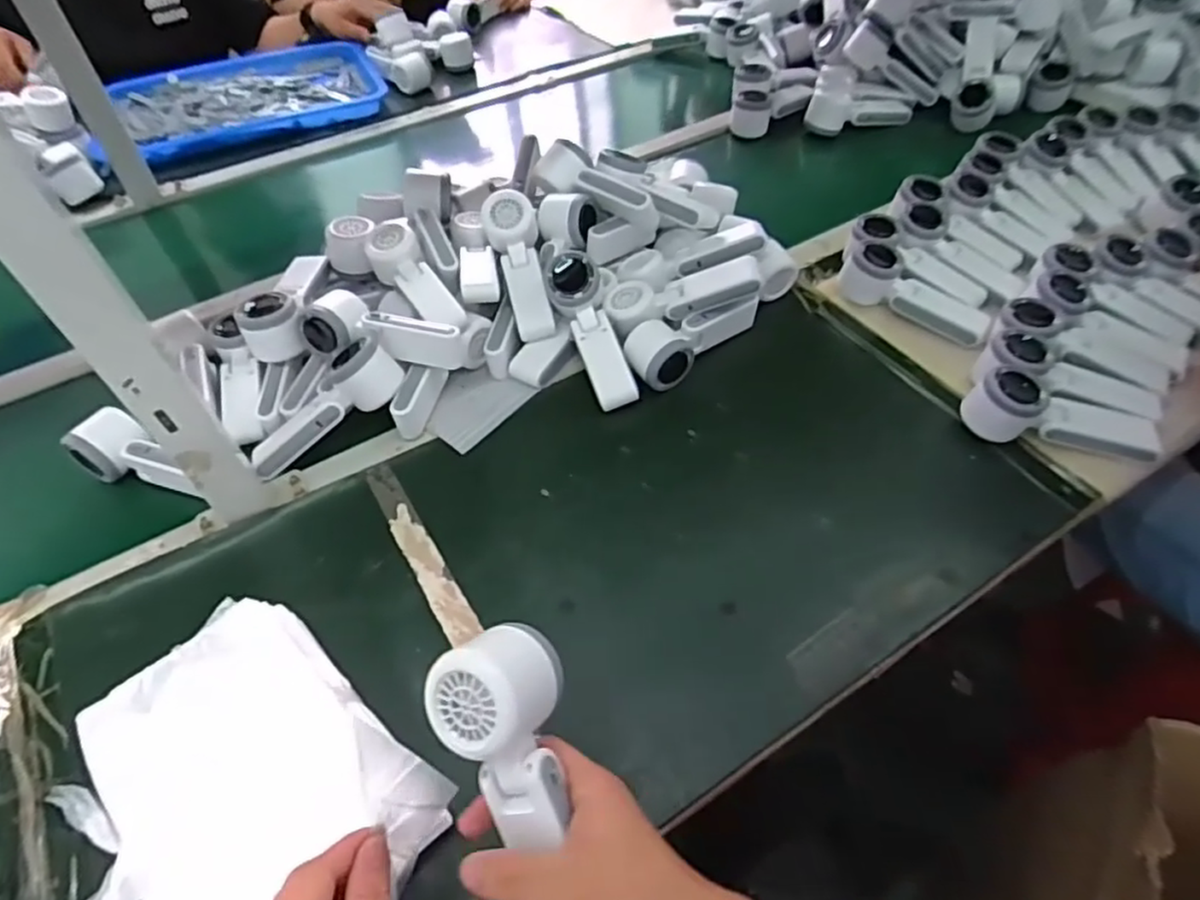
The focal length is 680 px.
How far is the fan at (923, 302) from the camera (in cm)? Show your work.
Endpoints: (844, 263), (991, 322)
Actual span ≈ 17.5 cm
Apparent span = √((991 − 844)² + (322 − 263)²) = 158 px
Distance from the camera = focal length × actual span / apparent span = 680 × 17.5 / 158 = 75.3 cm
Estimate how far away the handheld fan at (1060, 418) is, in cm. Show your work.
Endpoints: (960, 405), (1157, 429)
Actual span ≈ 18.5 cm
Apparent span = √((1157 − 960)² + (429 − 405)²) = 198 px
Distance from the camera = focal length × actual span / apparent span = 680 × 18.5 / 198 = 63.5 cm
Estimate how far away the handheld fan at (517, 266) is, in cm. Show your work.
Endpoints: (499, 190), (548, 337)
Actual span ≈ 16.7 cm
Apparent span = √((548 − 499)² + (337 − 190)²) = 155 px
Distance from the camera = focal length × actual span / apparent span = 680 × 16.7 / 155 = 73.3 cm
